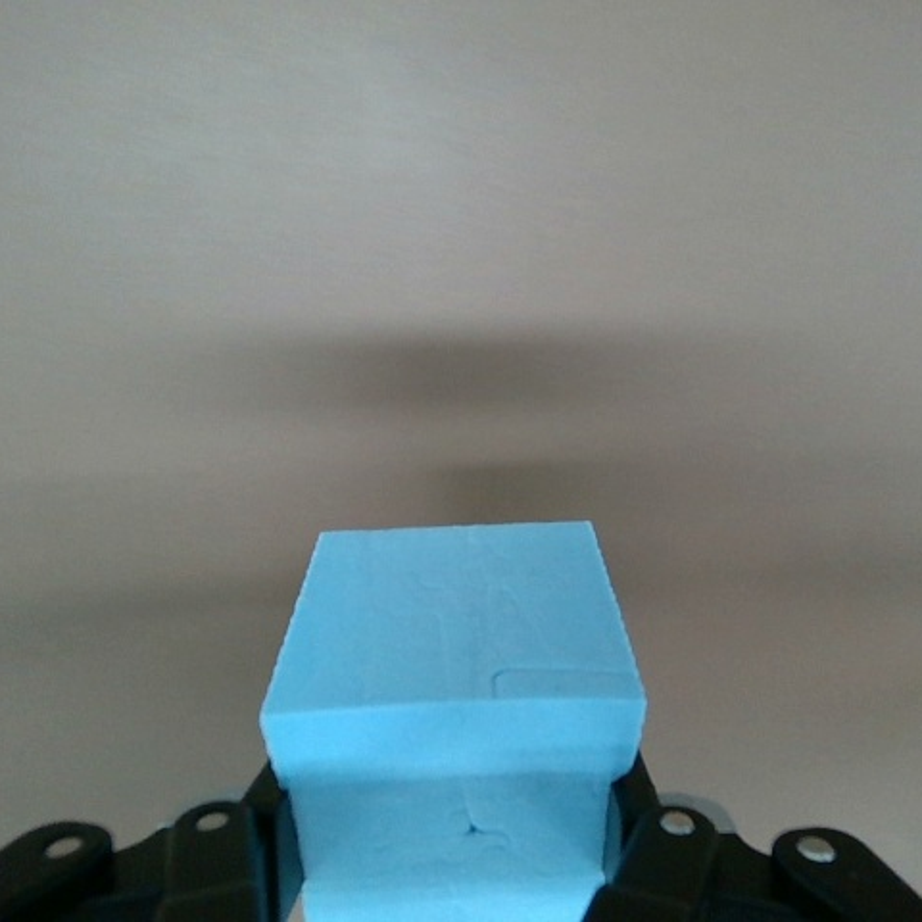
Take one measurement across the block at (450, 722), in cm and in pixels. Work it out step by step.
Physical size ≈ 6.4 cm
Endpoints: (262, 722), (642, 722)
Apparent size = 642 - 262 = 380 px
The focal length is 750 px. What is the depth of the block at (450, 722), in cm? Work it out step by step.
Depth = focal length × physical size / apparent size = 750 × 6.4 / 380 = 12.6 cm
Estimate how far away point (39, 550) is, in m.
0.302
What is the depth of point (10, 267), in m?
0.269
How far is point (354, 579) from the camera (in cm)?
15.6
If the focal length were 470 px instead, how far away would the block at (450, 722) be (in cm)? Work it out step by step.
Depth = focal length × physical size / apparent size = 470 × 6.4 / 380 = 7.9 cm
